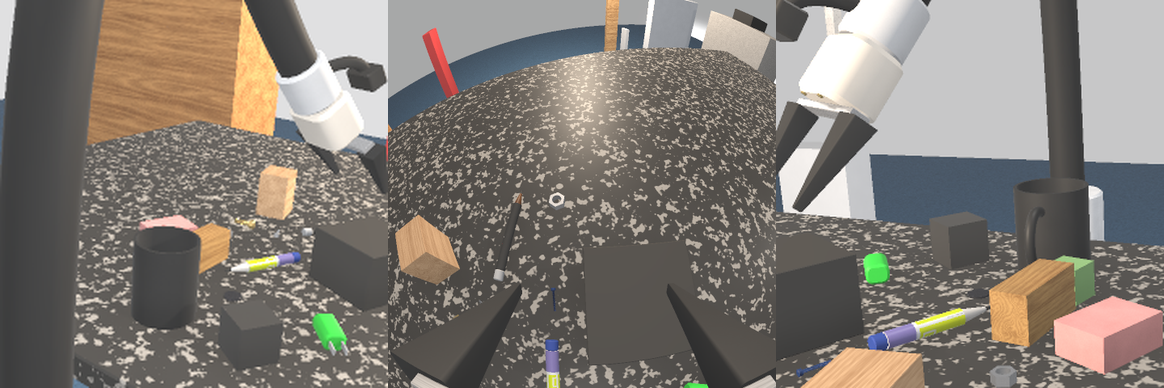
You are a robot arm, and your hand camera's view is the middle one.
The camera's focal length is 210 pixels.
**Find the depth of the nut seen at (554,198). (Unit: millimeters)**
The camera is 280 millimeters from the nut seen at (554,198).

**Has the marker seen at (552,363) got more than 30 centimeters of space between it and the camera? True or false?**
false

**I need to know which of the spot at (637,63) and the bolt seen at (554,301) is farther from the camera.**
The spot at (637,63), I'd say.

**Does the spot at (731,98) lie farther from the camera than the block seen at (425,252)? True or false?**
true

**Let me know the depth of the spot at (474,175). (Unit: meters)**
Its depth is about 0.316 meters.

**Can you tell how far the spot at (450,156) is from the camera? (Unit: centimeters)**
It's about 34.7 centimeters away.

